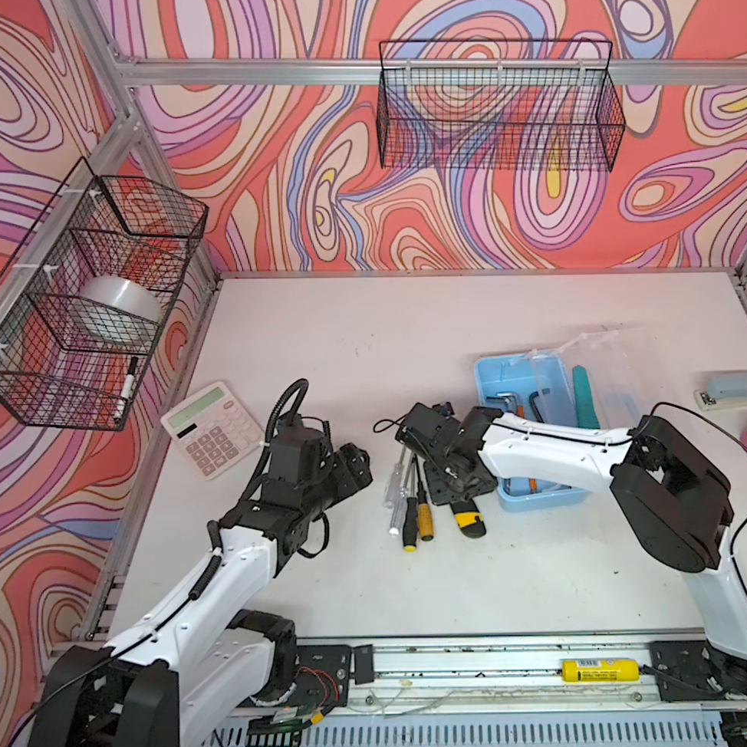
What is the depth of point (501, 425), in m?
0.658
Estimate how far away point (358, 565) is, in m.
0.852
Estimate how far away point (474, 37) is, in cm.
91.2
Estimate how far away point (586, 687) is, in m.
0.739
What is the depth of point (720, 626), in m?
0.622
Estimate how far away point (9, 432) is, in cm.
71.4
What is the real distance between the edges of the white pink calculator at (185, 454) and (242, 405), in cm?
11.8
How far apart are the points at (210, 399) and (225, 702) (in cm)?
54.5
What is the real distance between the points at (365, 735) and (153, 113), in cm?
101.9
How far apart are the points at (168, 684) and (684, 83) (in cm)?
107.6
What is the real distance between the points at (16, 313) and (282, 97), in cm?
54.2
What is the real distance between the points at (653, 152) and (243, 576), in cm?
96.2
